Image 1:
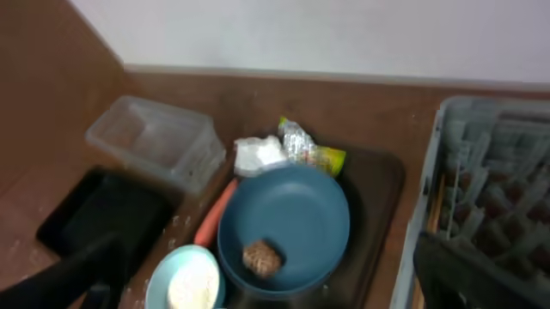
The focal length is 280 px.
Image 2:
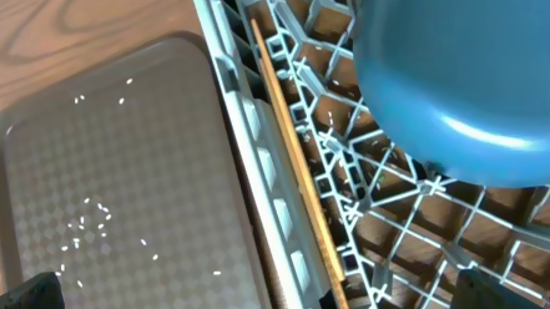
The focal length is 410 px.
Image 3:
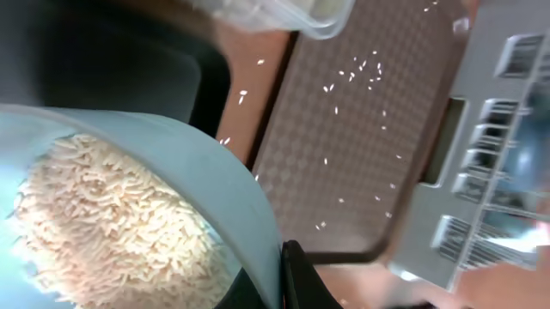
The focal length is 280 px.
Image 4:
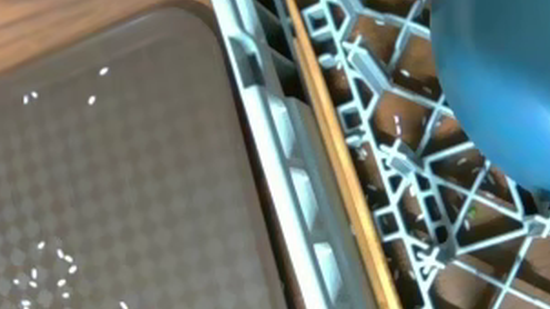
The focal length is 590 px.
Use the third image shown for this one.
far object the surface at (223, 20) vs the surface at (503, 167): The surface at (503, 167).
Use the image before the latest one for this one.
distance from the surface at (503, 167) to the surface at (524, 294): 577 mm.
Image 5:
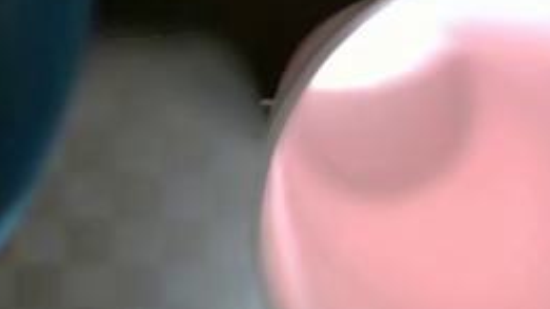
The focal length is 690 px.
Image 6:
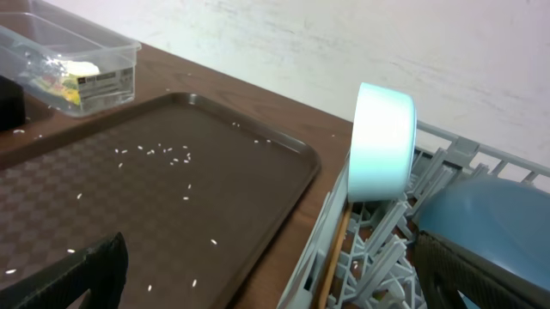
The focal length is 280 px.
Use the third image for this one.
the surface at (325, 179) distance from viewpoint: 348 mm.
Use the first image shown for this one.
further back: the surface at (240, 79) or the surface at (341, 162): The surface at (240, 79).
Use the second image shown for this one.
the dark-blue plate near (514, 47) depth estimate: 230 mm.
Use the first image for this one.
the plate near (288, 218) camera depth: 458 mm.
